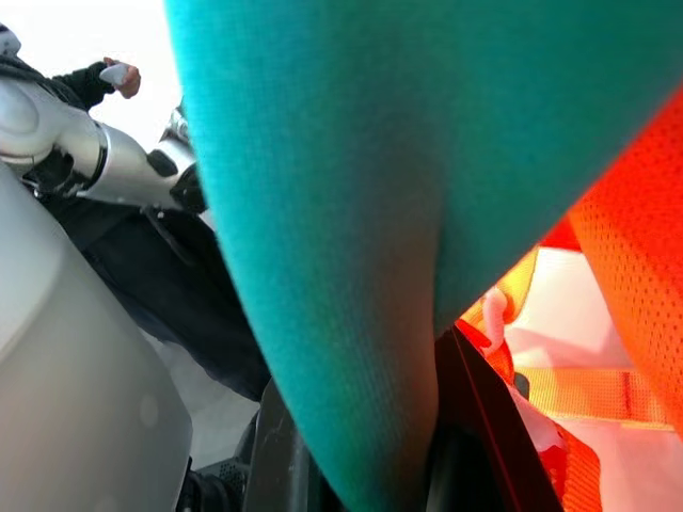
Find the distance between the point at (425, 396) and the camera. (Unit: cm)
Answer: 6.0cm
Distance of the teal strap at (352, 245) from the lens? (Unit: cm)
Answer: 5.4cm
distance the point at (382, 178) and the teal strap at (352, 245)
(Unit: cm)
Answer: 0.9cm
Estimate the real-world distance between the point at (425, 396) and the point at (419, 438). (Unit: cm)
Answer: 0.6cm
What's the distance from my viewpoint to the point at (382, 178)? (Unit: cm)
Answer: 5.4cm
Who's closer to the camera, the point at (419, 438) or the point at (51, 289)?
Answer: the point at (419, 438)
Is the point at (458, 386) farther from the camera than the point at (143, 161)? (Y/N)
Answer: N
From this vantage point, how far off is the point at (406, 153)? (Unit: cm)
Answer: 5.5cm
